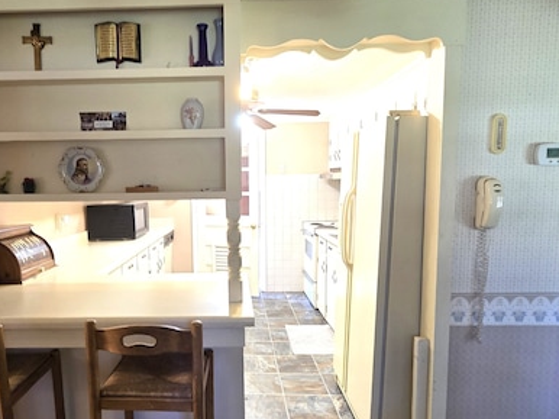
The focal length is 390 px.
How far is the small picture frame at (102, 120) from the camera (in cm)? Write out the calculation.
Opposite edges: (79, 121), (127, 121)
Real span across the line of sight ≈ 20.7 cm
Span in pixels = 127 - 79 = 48 px
Depth = focal length · real span / span in pixels = 390 · 20.7 / 48 = 168.2 cm
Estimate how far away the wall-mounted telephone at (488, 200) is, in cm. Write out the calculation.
Opposite edges: (489, 176), (488, 230)
Real span across the line of sight ≈ 22.5 cm
Span in pixels = √((489 - 488)² + (230 - 176)²) = 54 px
Depth = focal length · real span / span in pixels = 390 · 22.5 / 54 = 162.5 cm
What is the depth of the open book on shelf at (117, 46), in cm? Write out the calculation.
Opposite edges: (94, 43), (141, 43)
Real span across the line of sight ≈ 19.4 cm
Span in pixels = 141 - 94 = 47 px
Depth = focal length · real span / span in pixels = 390 · 19.4 / 47 = 161.0 cm
